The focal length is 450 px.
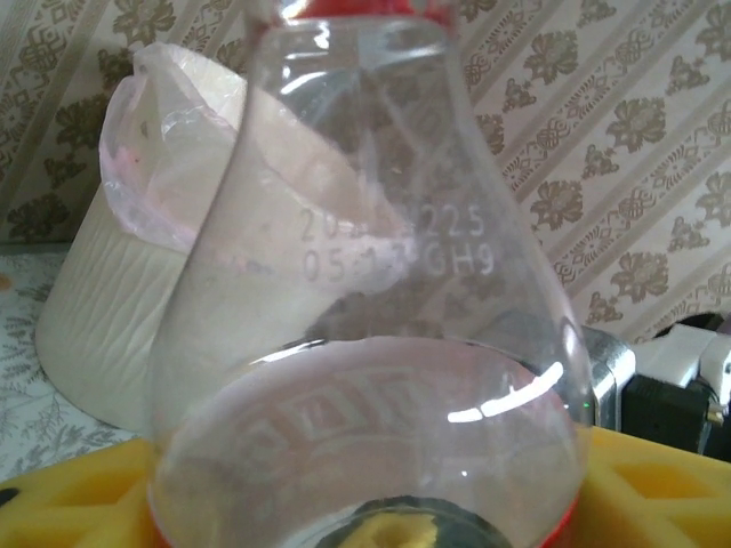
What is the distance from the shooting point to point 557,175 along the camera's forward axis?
1.936ft

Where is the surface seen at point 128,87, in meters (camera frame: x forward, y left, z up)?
(0.325, 0.178, 0.138)

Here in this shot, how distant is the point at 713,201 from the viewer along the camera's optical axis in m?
0.54

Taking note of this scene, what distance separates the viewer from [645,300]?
1.868ft

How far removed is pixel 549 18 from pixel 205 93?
44.4cm

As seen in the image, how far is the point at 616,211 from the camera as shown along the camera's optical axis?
57.1 centimetres

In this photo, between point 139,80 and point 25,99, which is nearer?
point 139,80

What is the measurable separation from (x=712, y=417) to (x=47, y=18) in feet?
1.75

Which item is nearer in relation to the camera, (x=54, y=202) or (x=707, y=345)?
(x=707, y=345)

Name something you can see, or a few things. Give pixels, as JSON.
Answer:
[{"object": "clear bottle", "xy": [378, 285]}]

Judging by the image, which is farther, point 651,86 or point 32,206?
point 651,86

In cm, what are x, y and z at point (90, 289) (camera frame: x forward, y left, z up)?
(36.4, 23.0, -1.2)

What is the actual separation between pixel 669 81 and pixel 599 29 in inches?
4.27

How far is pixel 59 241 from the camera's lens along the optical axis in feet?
1.87

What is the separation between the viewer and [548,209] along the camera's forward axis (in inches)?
23.55

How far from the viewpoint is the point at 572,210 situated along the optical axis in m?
0.59

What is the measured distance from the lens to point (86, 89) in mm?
451

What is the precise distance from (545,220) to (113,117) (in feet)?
1.68
